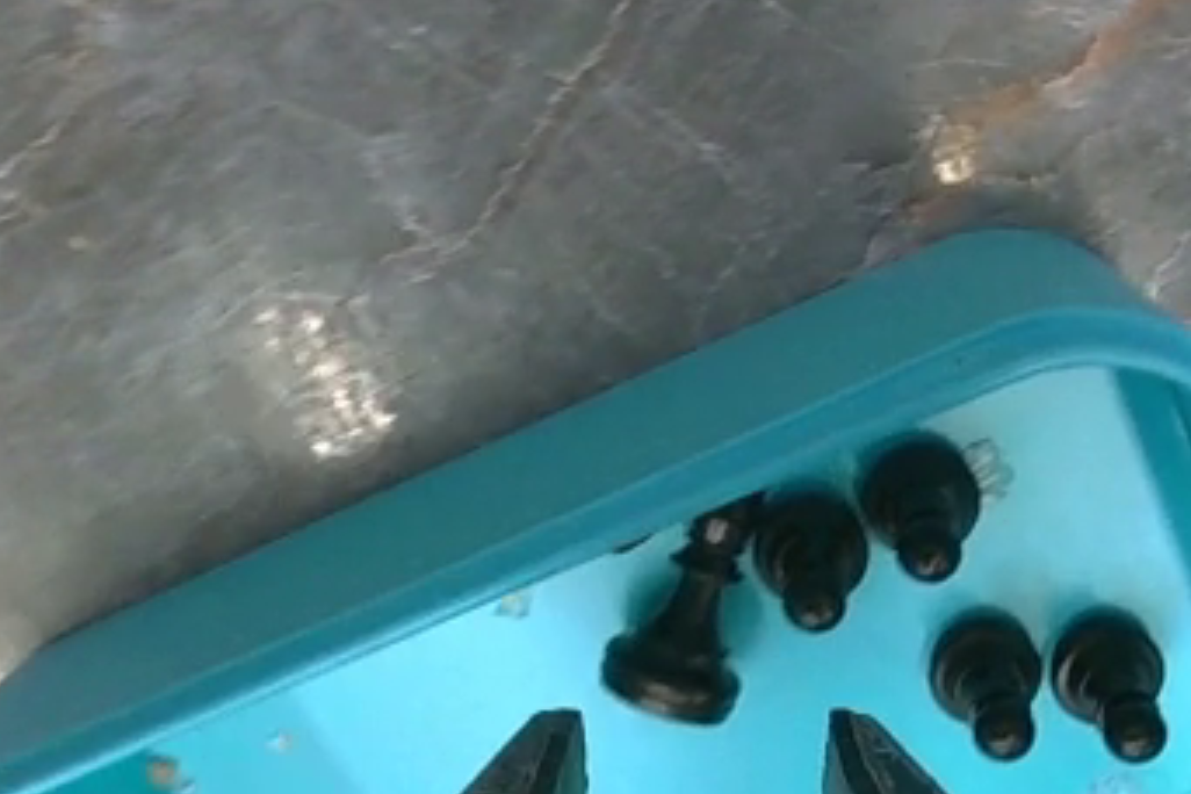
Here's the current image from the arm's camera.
Trimming one side off the image so that the black pawn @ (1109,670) is cut out, which side goes, the left or right?
Right.
Which direction, left or right, would a camera pan that heads toward the black pawn?
Right.
